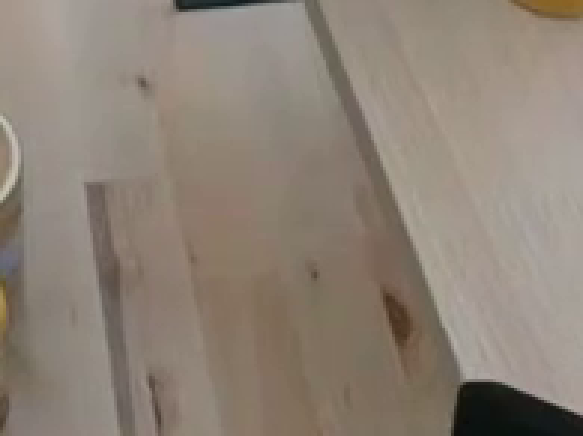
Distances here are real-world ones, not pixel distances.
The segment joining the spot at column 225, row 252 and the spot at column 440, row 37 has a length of sixteen centimetres.
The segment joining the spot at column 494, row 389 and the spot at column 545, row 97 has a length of twenty-six centimetres.
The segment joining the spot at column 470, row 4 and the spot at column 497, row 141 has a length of six centimetres.
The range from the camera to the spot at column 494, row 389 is eleven centimetres.
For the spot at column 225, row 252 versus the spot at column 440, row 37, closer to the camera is the spot at column 440, row 37.
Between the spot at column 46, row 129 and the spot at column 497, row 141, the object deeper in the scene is the spot at column 46, row 129.
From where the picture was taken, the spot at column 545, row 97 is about thirty-six centimetres away.
